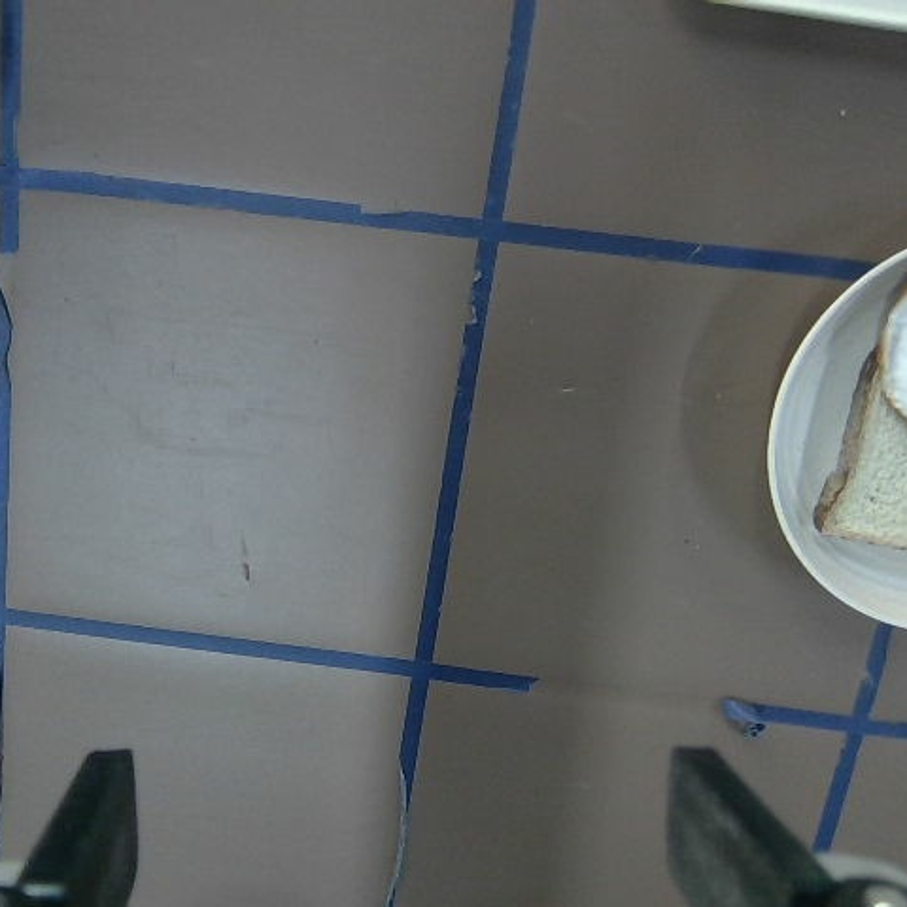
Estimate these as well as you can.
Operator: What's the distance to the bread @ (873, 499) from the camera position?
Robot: 428mm
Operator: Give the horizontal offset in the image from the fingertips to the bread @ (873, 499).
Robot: Right 253mm
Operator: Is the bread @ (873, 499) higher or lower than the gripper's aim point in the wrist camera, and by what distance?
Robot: Up 6mm
